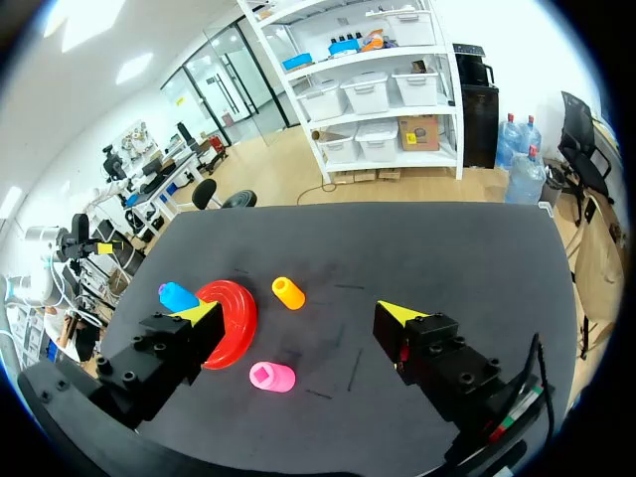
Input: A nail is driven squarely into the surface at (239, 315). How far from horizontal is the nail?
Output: 89 degrees
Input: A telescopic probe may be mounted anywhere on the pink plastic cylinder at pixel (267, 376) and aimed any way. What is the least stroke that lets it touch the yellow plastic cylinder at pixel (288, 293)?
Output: 89 mm
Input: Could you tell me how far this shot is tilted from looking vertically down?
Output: 45 degrees
